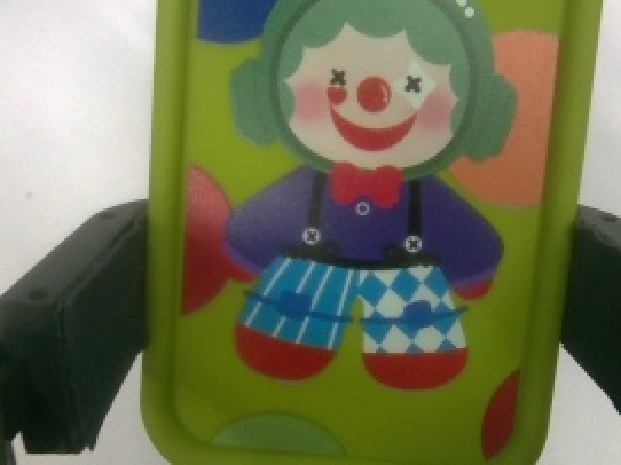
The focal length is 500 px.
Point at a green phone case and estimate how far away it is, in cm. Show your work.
Location: (376, 37)
Edges: (153, 179), (576, 197)
Apparent span = √((576 - 153)² + (197 - 179)²) = 423 px
Physical span ≈ 6.7 cm
Depth = focal length × physical span / apparent span = 500 × 6.7 / 423 = 7.9 cm
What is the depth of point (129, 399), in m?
0.160
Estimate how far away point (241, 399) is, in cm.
8.4
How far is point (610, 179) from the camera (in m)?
0.181
